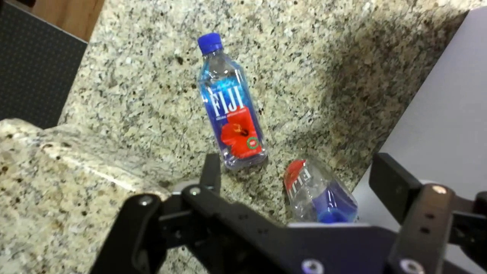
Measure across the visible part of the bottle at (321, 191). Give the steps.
Physical size ≈ 6.6 cm
Opposite edges: (290, 201), (342, 185)
Size in pixels = √((342 - 290)² + (201 - 185)²) = 54 px
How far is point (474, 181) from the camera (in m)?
0.247
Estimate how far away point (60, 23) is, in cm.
120.1
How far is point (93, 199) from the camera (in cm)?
33.0
